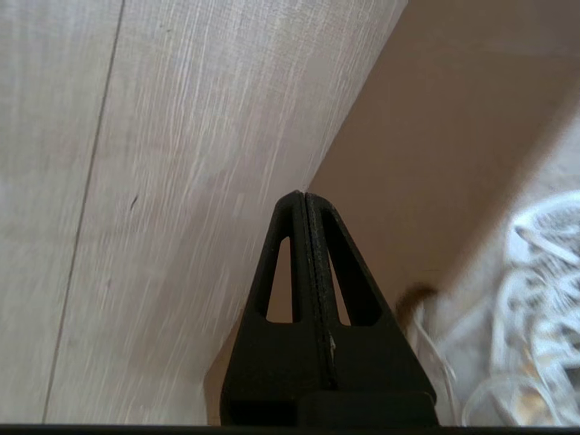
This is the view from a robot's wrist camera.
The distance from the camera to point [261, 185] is 24.6 centimeters.
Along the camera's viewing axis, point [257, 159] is 23.9 centimeters out.
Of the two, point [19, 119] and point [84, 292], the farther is point [84, 292].
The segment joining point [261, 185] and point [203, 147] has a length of 4.3 centimeters.
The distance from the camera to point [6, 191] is 19.9 centimeters.
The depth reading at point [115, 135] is 20.6 centimeters.
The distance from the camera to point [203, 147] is 22.5 centimeters.
